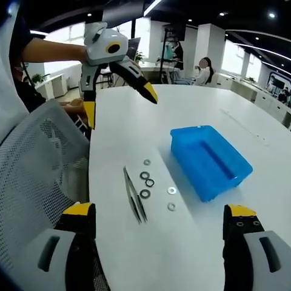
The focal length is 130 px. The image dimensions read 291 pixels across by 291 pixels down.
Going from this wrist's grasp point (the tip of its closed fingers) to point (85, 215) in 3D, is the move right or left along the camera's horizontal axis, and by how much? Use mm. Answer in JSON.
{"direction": "left", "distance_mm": 69}

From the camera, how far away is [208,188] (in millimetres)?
175

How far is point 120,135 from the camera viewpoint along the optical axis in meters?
0.354

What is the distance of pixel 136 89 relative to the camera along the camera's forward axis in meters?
0.257

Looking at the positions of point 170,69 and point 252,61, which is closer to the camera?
point 170,69

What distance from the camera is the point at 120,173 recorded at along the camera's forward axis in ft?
0.835

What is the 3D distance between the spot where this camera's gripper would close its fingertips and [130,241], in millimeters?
95

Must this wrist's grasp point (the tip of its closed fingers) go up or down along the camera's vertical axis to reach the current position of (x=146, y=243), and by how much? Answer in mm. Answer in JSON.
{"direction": "down", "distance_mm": 79}

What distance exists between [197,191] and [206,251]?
4.43 inches

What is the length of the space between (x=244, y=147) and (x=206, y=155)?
16.8 centimetres

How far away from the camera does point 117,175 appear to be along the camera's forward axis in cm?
24.9

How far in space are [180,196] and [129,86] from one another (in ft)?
2.470

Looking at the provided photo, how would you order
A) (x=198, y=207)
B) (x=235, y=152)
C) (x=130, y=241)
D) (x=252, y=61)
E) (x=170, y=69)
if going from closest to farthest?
(x=130, y=241) < (x=198, y=207) < (x=235, y=152) < (x=170, y=69) < (x=252, y=61)

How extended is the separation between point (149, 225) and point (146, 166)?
124mm

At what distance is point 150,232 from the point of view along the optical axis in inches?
6.47

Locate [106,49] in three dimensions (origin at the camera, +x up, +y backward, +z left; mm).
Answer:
(170, -174, 76)

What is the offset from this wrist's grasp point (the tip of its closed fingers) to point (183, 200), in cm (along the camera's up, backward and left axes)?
(-3.3, -8.3, -4.7)

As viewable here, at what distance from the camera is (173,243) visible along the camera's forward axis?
0.147 meters

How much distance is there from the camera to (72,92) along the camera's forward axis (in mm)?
3498

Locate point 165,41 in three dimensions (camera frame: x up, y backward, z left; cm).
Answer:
(165.0, -150.6, -25.4)

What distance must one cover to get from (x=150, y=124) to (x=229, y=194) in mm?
299

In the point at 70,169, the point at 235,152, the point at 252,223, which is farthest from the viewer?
the point at 70,169

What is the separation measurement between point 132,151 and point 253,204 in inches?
11.98

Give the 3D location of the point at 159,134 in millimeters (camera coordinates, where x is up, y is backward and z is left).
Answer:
(32, -359, -40)

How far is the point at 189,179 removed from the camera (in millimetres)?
235

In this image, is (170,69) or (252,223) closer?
(252,223)

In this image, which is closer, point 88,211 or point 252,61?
point 88,211
